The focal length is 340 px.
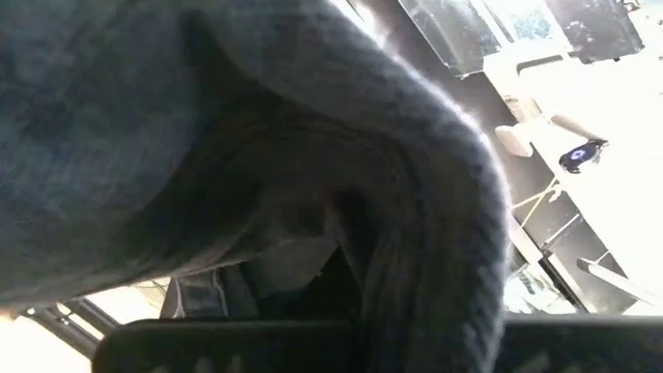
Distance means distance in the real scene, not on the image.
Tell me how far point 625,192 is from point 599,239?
1.141 m

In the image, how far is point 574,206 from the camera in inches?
155.57

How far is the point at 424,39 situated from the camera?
10.064 ft

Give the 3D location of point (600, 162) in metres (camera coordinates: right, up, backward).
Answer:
(2.461, 0.236, -3.120)

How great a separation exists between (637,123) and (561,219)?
1765 mm

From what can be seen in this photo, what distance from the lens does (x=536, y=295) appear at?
4213 mm

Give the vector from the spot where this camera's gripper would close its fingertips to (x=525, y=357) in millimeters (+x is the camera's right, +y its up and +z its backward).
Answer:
(10, 0, 74)

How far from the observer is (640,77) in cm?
213.5

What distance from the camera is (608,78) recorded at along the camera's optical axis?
232.4cm

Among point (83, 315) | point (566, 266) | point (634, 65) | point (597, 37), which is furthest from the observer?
point (566, 266)

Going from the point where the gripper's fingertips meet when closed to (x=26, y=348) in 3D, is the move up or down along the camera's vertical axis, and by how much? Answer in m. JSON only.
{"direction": "down", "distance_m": 0.214}

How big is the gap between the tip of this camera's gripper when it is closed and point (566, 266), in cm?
492.2

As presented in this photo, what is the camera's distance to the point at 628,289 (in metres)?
2.735

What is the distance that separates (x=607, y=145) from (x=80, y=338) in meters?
3.680

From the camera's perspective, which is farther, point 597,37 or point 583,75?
point 583,75

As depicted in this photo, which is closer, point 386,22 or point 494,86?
point 386,22

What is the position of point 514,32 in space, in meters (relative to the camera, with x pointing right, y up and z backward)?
(1.108, 0.971, -2.091)

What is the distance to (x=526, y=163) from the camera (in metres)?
3.622

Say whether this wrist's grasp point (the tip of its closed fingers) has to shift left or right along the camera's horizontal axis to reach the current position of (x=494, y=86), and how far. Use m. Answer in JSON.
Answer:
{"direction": "right", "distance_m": 1.569}

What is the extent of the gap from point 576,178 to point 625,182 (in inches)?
20.10

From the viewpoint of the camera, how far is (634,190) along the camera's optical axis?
3.079m

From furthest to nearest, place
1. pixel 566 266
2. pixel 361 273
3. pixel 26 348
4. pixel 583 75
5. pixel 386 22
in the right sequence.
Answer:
pixel 566 266
pixel 386 22
pixel 583 75
pixel 26 348
pixel 361 273

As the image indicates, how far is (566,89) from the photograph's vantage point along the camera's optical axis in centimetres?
272.8

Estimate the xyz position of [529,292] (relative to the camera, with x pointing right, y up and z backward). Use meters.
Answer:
(2.423, -1.329, -4.208)

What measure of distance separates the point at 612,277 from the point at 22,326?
3.776 meters

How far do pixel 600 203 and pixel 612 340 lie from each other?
15.043 ft

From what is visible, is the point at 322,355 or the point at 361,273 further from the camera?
the point at 361,273
